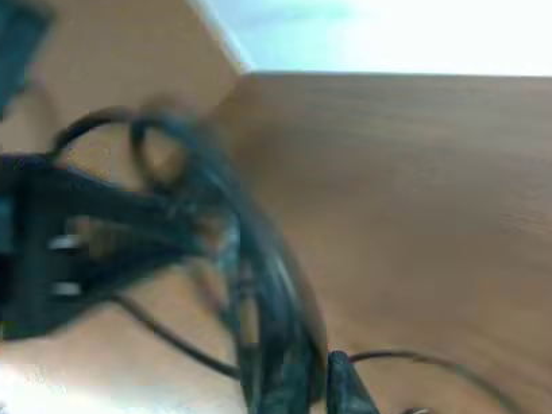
[request] Give me the direct distance from the spot at pixel <545, 42> to the spot at pixel <162, 34>. (in inches) No need to be exact. Leave out the unit.
[reply] 29
[request] Estimate the camera's range to the spot at pixel <162, 34>. (in inches) No need to be exact. Leave out the unit.
[reply] 38
[request] Distance from camera: which is greater, the spot at pixel <26, 298> or the spot at pixel <325, 212>?
[reply] spot at pixel <325, 212>
[request] Compare the depth of the spot at pixel <45, 173> and the spot at pixel <12, 95>; which is closer to the camera?
[reply] spot at pixel <12, 95>
